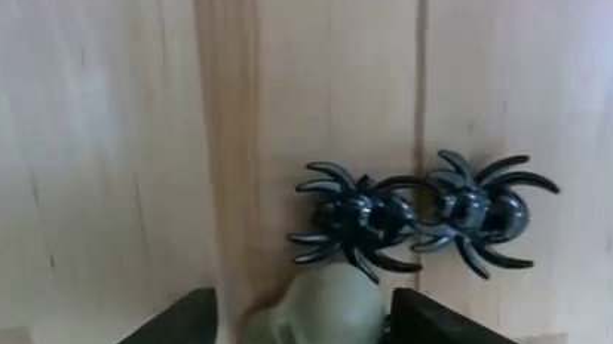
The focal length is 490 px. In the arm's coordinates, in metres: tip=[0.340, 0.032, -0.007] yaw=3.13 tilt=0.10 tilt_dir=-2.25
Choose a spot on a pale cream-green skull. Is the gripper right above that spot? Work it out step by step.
Pale cream-green skull: pixel (325, 326)
Where the gripper would land: (316, 316)
Error right in the image ≈ 0.000 m
Error up in the image ≈ 0.004 m
Image right, in the arm's axes = (cos(yaw), sin(yaw)) = (cos(3.13), sin(3.13)) = (-1.000, 0.012)
Image up, in the arm's axes = (-sin(yaw), cos(yaw)) = (-0.012, -1.000)
Move = error right × image right + error up × image up = 0.000 × (-1.000, 0.012) + 0.004 × (-0.012, -1.000) = (0.000, -0.004) m
Target = tip + move = (0.340, 0.032) + (0.000, -0.004) = (0.340, 0.028) m
Distance to move = √(0.000² + (-0.004)²) = 0.004 m
Lined up (within 0.02 m)? 0.004 < 0.02, so yes
